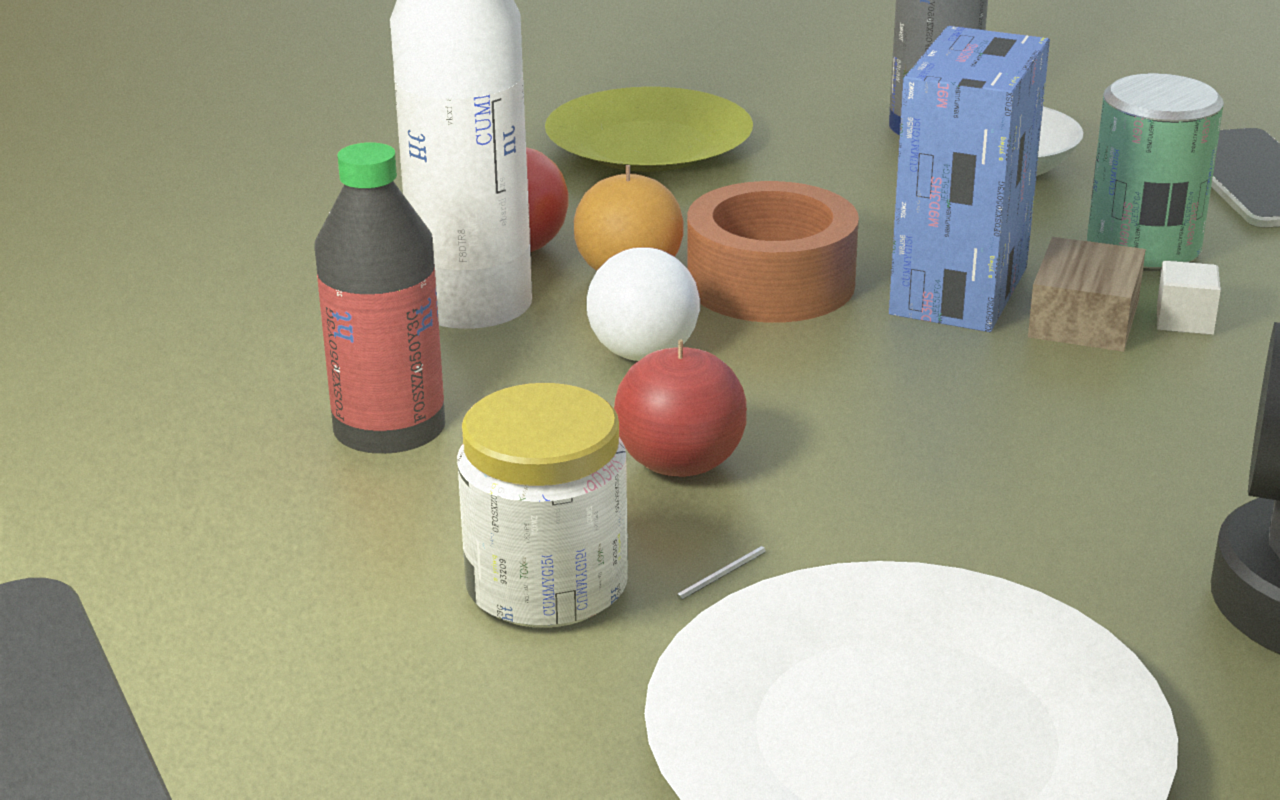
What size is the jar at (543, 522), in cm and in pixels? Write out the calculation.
Real size ≈ 11.7 cm
Endpoints: (538, 383), (547, 627)
Apparent size = √((547 - 538)² + (627 - 383)²) = 244 px
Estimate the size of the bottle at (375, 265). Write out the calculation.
Real size ≈ 17.1 cm
Endpoints: (364, 143), (393, 452)
Apparent size = √((393 - 364)² + (452 - 143)²) = 310 px
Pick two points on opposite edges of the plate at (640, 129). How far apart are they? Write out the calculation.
Real size ≈ 15.2 cm
Endpoints: (545, 129), (752, 129)
Apparent size = 752 - 545 = 207 px
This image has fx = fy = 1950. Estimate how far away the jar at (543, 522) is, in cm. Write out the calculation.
Depth = focal length × real size / apparent size = 1950 × 11.7 / 244 = 93.5 cm
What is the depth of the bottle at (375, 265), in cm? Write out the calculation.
Depth = focal length × real size / apparent size = 1950 × 17.1 / 310 = 107.6 cm
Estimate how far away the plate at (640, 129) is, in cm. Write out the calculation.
Depth = focal length × real size / apparent size = 1950 × 15.2 / 207 = 143.2 cm
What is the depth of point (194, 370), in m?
1.155
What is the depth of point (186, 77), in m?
1.581
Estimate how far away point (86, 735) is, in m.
0.850
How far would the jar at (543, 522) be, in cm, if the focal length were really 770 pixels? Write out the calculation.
Depth = focal length × real size / apparent size = 770 × 11.7 / 244 = 36.9 cm
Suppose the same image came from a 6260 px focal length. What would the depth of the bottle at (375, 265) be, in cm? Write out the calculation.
Depth = focal length × real size / apparent size = 6260 × 17.1 / 310 = 345.3 cm
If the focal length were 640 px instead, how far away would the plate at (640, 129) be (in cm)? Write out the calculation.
Depth = focal length × real size / apparent size = 640 × 15.2 / 207 = 47.0 cm
